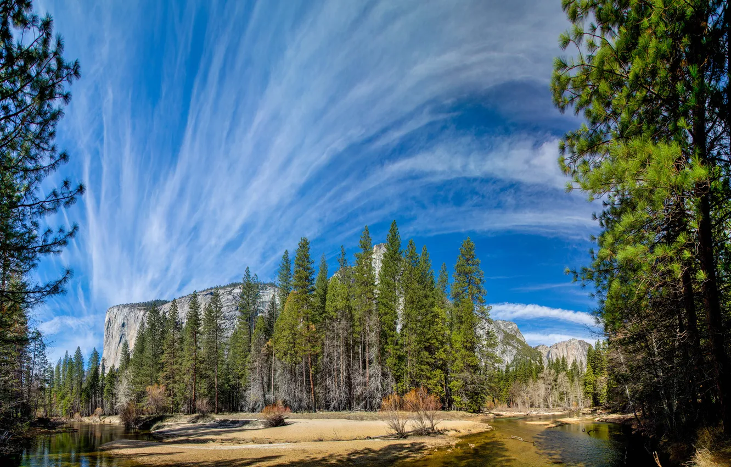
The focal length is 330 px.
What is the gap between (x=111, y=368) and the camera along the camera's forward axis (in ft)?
236

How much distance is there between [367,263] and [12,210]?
29367 mm

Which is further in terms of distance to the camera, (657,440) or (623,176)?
(657,440)

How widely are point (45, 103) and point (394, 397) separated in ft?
86.1

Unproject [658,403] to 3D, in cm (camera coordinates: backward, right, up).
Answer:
(-1063, 933, -540)

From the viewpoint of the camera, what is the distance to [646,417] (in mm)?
13578

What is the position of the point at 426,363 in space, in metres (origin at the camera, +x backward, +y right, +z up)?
(-32.19, 5.89, -12.50)

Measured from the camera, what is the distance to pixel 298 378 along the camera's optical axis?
3591 cm

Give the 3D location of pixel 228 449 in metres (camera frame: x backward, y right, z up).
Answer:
(-14.83, -6.10, -9.55)

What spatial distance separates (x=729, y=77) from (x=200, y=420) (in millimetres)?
38322

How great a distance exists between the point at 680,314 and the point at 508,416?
39.3m

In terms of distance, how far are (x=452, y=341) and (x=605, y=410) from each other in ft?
99.5

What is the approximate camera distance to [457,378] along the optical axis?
105 feet

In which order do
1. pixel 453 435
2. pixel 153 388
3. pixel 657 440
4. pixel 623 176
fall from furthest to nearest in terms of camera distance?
pixel 153 388, pixel 453 435, pixel 657 440, pixel 623 176

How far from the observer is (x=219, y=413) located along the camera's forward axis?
3712 centimetres

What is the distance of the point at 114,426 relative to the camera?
1622 inches

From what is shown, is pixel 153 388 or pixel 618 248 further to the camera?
pixel 153 388

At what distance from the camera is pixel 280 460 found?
11625 millimetres

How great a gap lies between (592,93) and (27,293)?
13.4 metres

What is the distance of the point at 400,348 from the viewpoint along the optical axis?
32562 millimetres

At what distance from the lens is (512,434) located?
20750mm

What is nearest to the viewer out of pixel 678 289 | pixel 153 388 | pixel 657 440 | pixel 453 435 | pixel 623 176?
pixel 623 176
